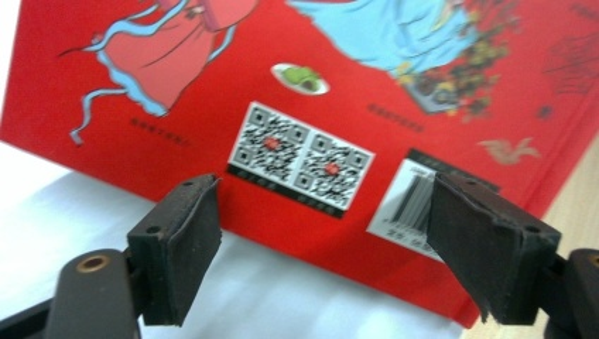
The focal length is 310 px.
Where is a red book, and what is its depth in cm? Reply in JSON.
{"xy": [317, 99], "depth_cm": 8.9}
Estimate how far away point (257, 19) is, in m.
0.09
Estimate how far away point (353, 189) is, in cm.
9.5
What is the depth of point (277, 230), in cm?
9.9
